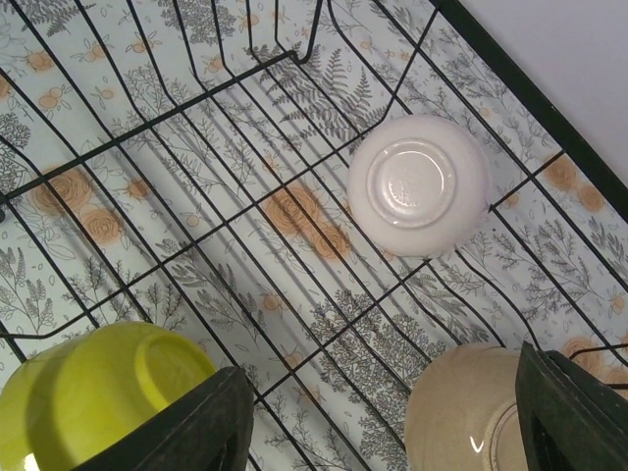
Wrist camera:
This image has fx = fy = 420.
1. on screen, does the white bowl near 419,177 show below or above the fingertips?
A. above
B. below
A.
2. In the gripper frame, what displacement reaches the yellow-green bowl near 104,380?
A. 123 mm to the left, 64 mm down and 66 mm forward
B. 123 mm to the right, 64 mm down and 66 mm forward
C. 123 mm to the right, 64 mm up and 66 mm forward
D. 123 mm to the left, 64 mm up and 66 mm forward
A.
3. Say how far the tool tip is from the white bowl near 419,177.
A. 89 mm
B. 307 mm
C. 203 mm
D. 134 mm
C.
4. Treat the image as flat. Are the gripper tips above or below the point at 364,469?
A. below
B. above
B.
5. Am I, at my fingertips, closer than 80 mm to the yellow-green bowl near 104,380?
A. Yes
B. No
B.
